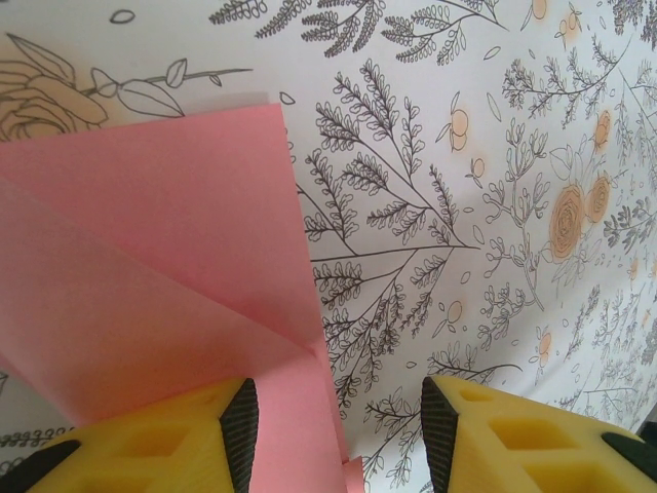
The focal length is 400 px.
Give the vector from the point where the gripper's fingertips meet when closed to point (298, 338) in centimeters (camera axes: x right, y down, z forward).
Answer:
(-1.1, -1.1, 0.9)

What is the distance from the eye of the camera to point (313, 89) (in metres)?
0.098

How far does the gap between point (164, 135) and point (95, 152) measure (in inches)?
0.49

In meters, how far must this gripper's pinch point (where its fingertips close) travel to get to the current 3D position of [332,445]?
0.035

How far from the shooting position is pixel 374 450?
0.138m

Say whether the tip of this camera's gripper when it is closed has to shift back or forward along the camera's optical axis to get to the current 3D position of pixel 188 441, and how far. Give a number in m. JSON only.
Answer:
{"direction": "back", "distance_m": 0.030}

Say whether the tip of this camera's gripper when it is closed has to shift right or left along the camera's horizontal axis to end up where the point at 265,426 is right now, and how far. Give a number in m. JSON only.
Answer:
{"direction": "left", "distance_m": 0.019}

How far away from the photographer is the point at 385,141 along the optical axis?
11.6 centimetres

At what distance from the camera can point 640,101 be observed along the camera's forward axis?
241 mm

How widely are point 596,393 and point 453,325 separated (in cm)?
21.3

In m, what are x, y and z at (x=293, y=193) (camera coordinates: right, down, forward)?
(-0.009, -0.013, 0.097)

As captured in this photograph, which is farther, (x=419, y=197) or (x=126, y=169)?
(x=419, y=197)

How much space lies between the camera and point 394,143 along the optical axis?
0.119 meters

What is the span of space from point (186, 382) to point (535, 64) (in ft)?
0.559

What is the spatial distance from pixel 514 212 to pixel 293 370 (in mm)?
120

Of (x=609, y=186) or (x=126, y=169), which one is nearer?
(x=126, y=169)

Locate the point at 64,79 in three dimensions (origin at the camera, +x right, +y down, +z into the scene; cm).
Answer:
(-4.6, -2.9, 6.8)

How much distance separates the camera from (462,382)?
8.4 centimetres

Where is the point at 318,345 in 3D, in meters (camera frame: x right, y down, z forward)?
(-0.004, 0.026, 0.108)

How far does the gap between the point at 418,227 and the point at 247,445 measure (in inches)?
3.22

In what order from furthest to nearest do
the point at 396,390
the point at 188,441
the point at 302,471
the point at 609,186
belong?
the point at 609,186 > the point at 396,390 > the point at 302,471 > the point at 188,441

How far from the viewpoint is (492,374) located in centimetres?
18.2

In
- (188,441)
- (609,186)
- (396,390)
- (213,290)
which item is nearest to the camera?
(188,441)

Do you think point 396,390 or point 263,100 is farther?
point 396,390

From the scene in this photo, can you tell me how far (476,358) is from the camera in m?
0.171

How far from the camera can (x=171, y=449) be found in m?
0.072

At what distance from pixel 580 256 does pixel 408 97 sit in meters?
0.166
